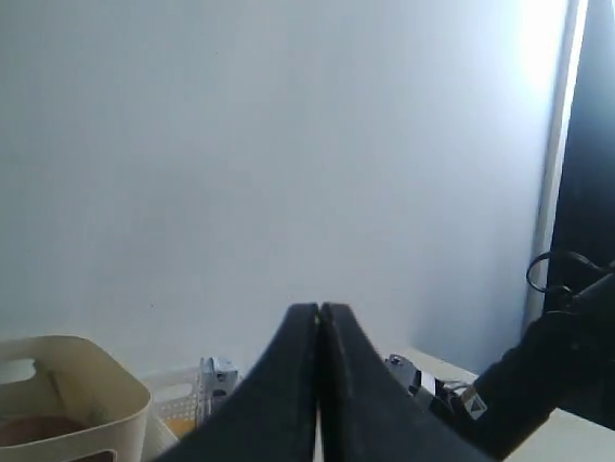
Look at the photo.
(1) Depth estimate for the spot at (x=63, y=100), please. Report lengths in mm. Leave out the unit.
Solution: 643
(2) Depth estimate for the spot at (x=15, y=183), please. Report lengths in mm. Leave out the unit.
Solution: 626
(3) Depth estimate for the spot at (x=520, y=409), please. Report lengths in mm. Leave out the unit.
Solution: 430
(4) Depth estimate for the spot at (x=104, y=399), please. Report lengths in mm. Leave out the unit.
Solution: 621
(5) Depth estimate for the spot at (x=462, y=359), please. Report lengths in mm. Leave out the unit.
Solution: 1272
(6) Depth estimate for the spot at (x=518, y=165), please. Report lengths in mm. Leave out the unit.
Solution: 1315
